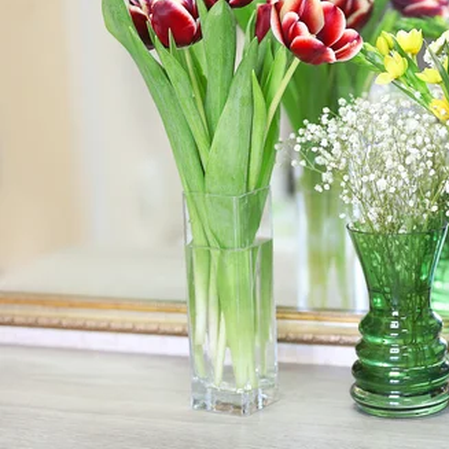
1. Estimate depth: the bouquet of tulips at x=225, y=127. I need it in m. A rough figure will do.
around 1.6 metres
